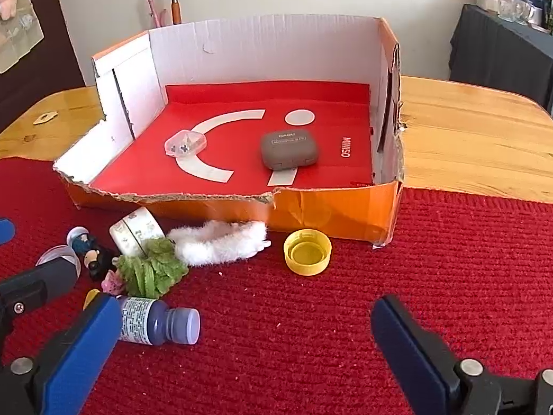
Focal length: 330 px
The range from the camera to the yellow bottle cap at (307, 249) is 8.5 in.
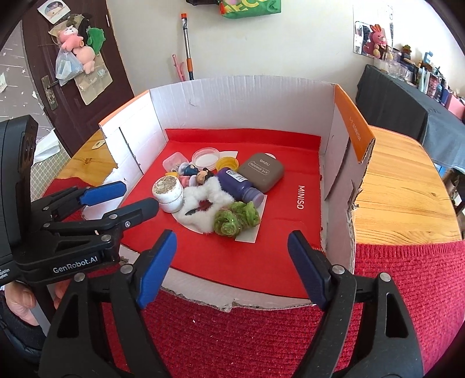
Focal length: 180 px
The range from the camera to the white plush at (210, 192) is 7.8 in.
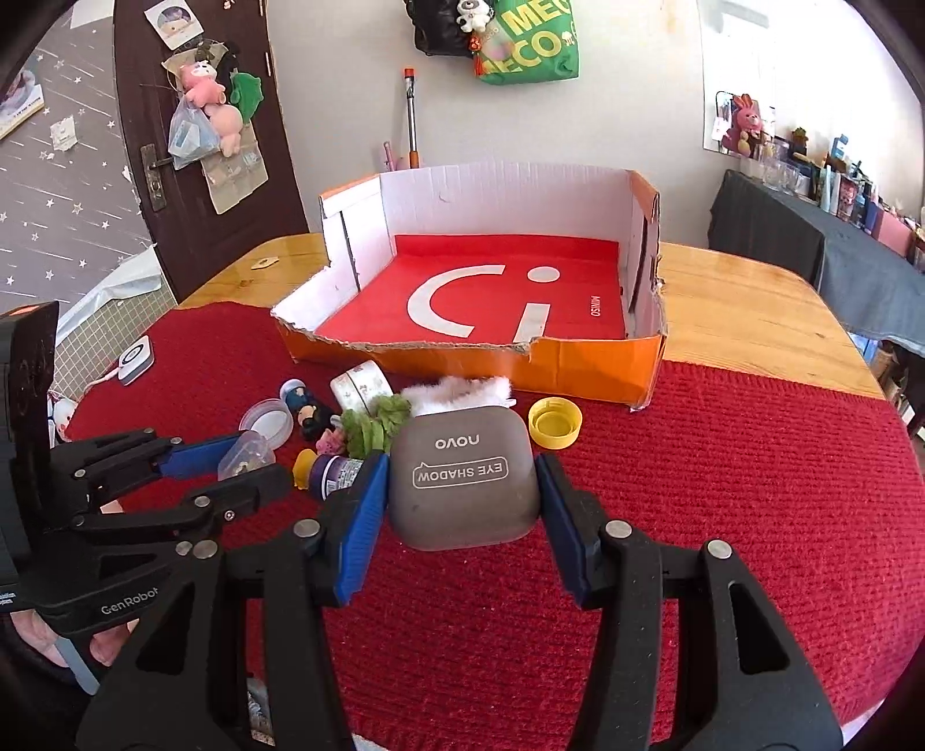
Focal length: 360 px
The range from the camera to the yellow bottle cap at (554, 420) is 7.9 in.
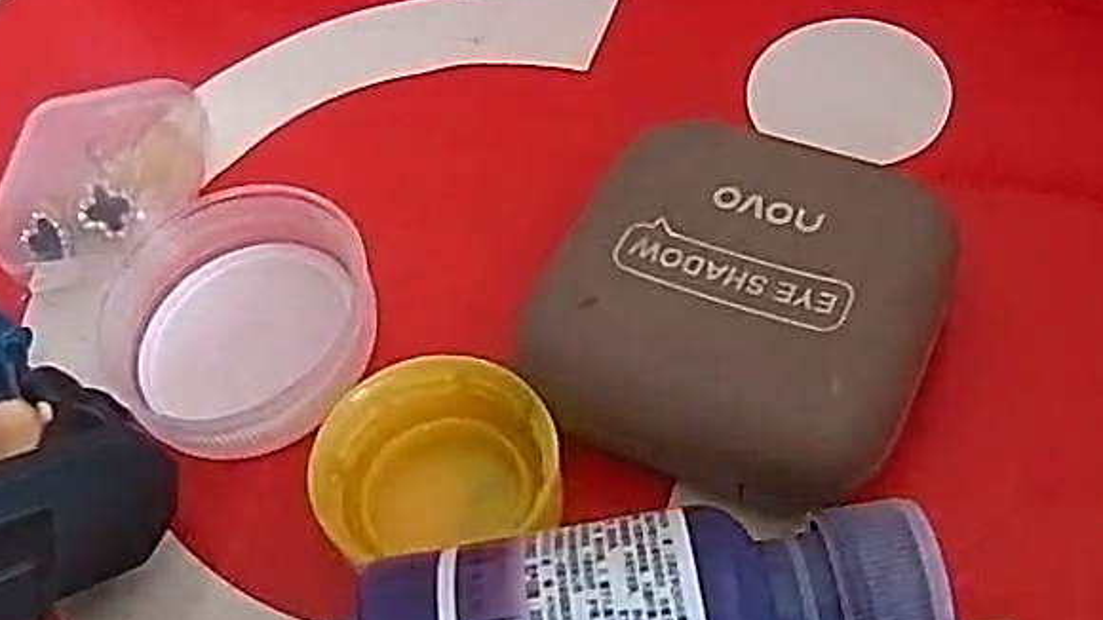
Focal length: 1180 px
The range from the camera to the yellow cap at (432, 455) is 5.6 in.
